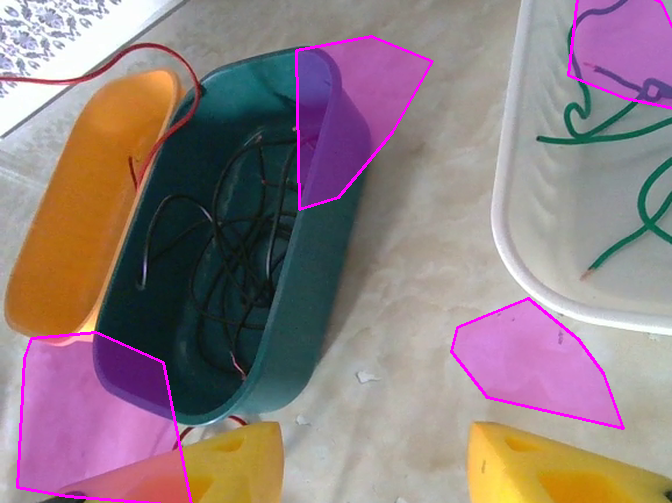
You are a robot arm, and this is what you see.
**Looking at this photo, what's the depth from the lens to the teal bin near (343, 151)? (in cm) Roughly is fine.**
around 28cm

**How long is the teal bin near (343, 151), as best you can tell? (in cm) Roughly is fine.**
around 24cm

